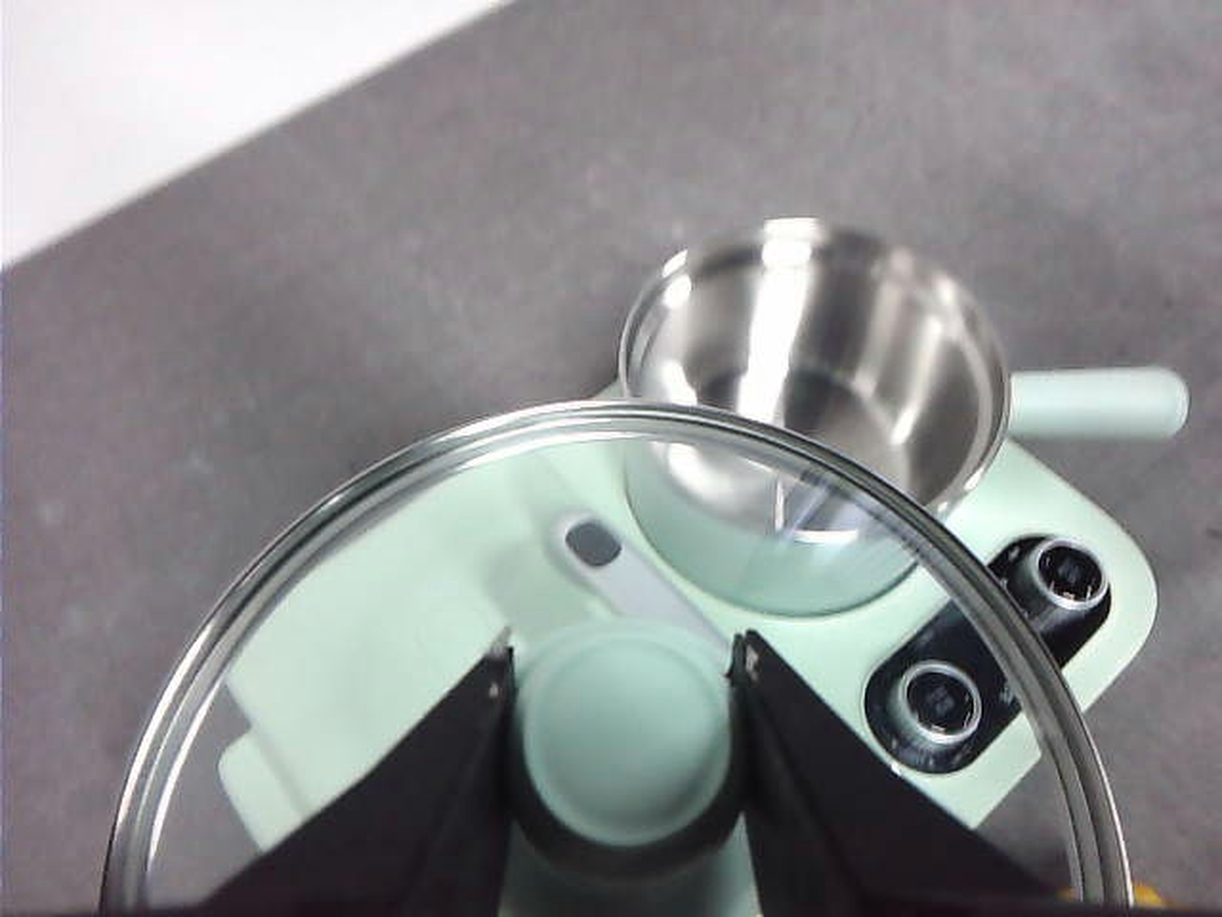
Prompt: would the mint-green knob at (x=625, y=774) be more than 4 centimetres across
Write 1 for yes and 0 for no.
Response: 0

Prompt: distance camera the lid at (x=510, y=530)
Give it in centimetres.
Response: That's 38.0 centimetres.

